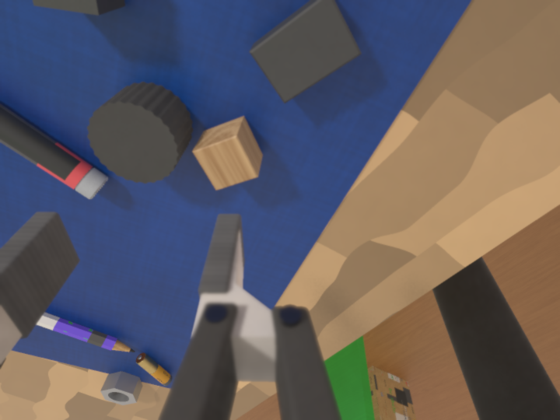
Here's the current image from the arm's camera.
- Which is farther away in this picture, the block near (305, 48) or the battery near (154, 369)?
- the battery
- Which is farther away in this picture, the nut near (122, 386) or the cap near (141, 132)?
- the nut
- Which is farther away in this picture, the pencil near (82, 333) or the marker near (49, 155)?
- the pencil
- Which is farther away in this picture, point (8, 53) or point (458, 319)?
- point (458, 319)
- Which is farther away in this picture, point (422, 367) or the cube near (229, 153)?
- point (422, 367)
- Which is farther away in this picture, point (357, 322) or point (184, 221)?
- point (357, 322)
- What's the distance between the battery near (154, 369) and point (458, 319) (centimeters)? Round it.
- 39cm
